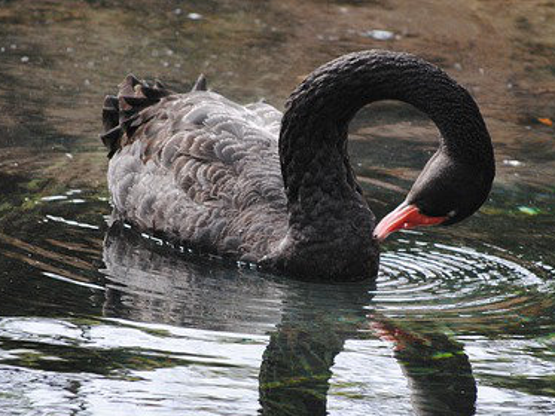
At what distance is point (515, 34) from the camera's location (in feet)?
32.6

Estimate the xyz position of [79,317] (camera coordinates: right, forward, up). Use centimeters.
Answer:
(-71, 494, -39)

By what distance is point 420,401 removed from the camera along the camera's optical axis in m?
4.35

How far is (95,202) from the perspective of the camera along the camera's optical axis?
6563mm

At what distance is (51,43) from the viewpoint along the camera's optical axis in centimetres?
903

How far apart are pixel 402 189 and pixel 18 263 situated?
209 cm

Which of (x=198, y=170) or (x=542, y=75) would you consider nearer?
(x=198, y=170)

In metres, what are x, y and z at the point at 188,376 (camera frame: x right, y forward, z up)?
(-0.29, 4.41, -0.54)

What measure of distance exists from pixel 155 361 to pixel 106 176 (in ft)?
8.24

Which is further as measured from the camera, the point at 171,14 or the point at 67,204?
the point at 171,14

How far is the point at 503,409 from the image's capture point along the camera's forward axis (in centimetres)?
426

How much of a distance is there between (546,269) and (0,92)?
361 cm

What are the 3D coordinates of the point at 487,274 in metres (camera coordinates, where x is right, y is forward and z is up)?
(0.86, 5.64, -0.27)

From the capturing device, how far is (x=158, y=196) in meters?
6.19

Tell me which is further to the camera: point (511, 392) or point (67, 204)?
point (67, 204)

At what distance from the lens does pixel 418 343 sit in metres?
4.86

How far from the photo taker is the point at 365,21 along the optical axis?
1005 centimetres

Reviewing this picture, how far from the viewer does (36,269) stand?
544 cm

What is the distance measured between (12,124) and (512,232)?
2.80m

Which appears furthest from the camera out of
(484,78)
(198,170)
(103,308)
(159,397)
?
(484,78)

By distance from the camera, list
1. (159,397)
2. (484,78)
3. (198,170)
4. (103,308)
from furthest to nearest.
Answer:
(484,78) → (198,170) → (103,308) → (159,397)

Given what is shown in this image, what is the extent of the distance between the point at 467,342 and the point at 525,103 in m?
3.79

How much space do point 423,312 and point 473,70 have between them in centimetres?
412
